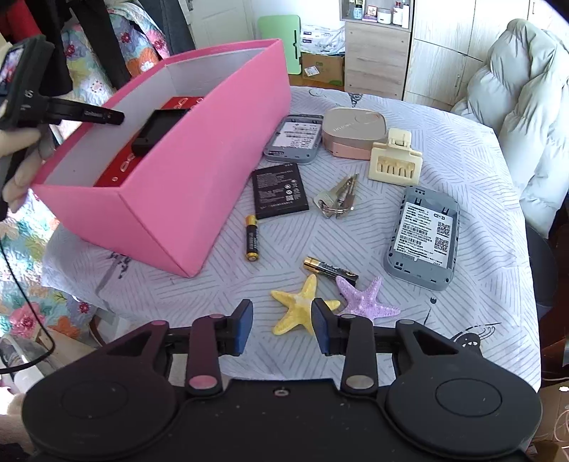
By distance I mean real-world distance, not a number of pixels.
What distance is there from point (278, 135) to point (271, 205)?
0.365 ft

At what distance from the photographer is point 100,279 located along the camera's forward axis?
22.5cm

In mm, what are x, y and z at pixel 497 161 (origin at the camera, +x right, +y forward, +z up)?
(277, 242, 109)

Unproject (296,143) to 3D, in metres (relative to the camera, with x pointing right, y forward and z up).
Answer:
(0.017, 0.283, 0.115)

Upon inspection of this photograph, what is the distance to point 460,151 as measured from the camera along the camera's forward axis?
256mm

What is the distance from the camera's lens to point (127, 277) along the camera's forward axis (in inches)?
8.75

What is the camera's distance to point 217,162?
0.669 feet

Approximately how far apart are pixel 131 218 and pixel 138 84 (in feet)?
0.929

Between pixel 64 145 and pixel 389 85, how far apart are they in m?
1.974

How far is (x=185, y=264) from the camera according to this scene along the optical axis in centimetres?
19.5

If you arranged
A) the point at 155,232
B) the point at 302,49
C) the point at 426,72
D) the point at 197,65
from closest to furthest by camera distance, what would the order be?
1. the point at 155,232
2. the point at 197,65
3. the point at 426,72
4. the point at 302,49

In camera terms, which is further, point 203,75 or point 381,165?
point 203,75

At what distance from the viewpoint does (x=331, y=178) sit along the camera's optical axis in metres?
0.255

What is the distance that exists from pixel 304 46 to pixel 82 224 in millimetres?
2128

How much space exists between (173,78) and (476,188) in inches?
17.87

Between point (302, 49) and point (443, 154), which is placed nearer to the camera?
point (443, 154)

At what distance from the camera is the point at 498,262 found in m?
0.174

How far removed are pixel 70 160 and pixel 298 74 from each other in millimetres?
2287

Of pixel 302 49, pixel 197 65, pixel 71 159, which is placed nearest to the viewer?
pixel 71 159

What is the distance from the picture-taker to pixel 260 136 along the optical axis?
0.269m

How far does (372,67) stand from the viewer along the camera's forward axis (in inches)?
57.95

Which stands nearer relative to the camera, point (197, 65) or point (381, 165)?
point (381, 165)

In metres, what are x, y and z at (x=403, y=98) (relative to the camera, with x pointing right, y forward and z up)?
(0.898, 1.566, 1.082)
